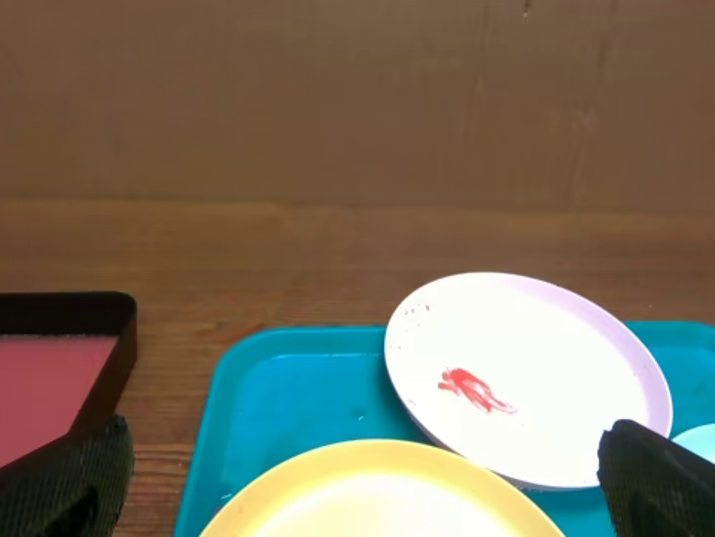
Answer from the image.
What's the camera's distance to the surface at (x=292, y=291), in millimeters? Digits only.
437

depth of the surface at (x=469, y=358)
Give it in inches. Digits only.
13.6

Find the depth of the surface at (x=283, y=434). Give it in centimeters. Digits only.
29.5

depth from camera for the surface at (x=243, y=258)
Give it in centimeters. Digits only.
48.5

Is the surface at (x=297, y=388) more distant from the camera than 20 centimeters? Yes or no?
Yes.

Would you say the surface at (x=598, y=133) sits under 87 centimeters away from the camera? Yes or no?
Yes.

